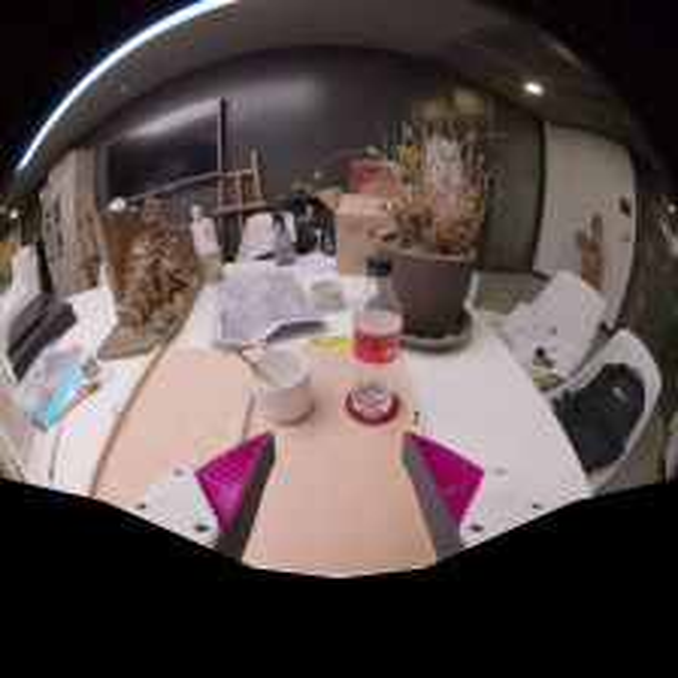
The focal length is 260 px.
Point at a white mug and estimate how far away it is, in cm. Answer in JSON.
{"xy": [292, 398], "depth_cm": 35.4}
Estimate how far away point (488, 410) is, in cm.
40.1
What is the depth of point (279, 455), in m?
0.34
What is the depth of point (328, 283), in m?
0.70
